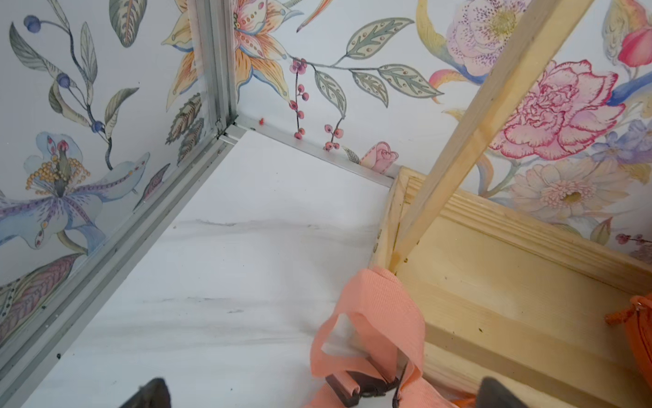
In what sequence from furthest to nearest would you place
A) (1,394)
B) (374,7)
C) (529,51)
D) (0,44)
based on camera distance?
(374,7) → (1,394) → (0,44) → (529,51)

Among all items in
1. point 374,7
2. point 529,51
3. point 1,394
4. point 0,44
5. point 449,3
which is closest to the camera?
point 529,51

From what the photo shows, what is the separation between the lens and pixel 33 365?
0.910 feet

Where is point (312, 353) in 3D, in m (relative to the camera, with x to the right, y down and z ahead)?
(-0.013, 0.140, 0.303)

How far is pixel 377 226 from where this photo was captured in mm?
439

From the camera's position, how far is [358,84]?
45.0cm

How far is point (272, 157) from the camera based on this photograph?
18.83 inches

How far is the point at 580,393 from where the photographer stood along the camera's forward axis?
340mm

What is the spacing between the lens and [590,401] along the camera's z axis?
1.106ft

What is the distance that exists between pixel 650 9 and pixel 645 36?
0.024 meters

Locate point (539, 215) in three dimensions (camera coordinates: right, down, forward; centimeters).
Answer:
(33.4, 1.8, 48.8)

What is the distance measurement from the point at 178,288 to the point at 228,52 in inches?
12.68

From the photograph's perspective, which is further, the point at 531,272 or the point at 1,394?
the point at 531,272

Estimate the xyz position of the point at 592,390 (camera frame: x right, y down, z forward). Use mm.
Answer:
(304, 199, 345)

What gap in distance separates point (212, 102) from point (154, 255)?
10.45 inches

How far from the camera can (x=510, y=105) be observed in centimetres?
20.7

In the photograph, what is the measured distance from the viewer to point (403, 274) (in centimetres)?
38.9

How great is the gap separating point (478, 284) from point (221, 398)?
327 millimetres

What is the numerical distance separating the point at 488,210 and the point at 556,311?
0.148m

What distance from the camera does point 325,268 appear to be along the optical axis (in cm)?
38.1

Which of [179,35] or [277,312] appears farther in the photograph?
[179,35]

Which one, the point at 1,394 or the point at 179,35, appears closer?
the point at 1,394

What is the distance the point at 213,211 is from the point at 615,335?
0.539m
